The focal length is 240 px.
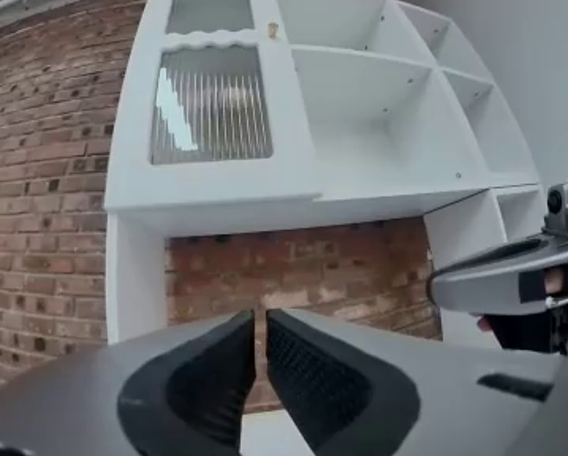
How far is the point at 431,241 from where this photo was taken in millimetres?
634

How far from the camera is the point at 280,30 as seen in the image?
37.3 cm

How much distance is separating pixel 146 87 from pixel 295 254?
0.51 m

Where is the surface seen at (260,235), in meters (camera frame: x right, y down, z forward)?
(-0.062, 0.019, 0.627)

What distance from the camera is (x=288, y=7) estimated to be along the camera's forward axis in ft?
1.76

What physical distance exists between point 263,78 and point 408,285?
680mm

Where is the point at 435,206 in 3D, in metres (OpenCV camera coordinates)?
(0.376, -0.044, 0.550)

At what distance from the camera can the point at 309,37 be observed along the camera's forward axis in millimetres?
663

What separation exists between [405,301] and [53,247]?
3.360 feet

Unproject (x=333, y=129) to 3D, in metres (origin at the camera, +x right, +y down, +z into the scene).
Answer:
(0.150, -0.288, 0.665)

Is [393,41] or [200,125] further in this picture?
[393,41]

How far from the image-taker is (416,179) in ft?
2.06

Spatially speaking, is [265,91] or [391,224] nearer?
[265,91]

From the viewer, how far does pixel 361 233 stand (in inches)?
27.09

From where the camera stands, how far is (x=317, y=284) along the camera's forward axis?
2.090 ft

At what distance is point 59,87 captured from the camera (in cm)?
56.1

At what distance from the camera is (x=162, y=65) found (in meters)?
0.32

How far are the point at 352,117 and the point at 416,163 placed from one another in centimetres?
23.4

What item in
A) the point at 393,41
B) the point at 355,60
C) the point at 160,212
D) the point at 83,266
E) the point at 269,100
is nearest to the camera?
the point at 160,212

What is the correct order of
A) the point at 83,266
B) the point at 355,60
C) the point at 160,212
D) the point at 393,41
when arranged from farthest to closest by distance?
the point at 393,41 > the point at 83,266 > the point at 355,60 > the point at 160,212

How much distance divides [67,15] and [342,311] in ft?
5.77

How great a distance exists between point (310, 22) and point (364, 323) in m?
0.92

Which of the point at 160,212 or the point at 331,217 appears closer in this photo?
the point at 160,212
